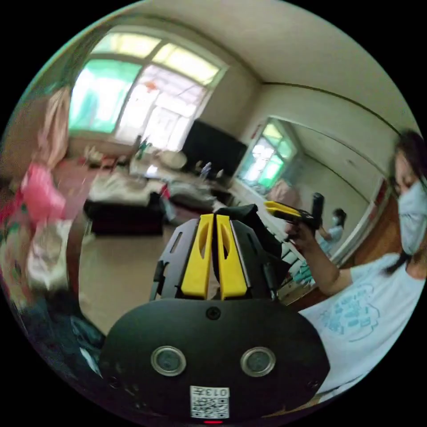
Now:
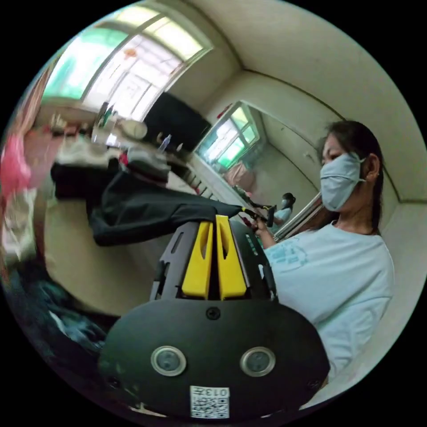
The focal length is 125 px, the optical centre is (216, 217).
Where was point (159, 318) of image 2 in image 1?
on the gripper
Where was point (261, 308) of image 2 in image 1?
on the gripper
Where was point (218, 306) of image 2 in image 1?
on the gripper
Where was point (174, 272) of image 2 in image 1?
on the gripper
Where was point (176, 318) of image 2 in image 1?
on the gripper
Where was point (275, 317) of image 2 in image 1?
on the gripper
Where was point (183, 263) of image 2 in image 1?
on the gripper
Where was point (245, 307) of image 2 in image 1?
on the gripper
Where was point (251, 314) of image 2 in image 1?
on the gripper
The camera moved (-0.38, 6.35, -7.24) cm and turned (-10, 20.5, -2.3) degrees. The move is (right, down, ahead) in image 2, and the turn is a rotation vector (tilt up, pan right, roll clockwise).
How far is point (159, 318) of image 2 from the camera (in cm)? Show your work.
In image 1: it moves with the camera, so can't triangulate
Estimated depth ≈ 4.2 cm
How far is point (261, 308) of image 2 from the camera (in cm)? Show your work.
In image 1: it moves with the camera, so can't triangulate
Estimated depth ≈ 4.7 cm
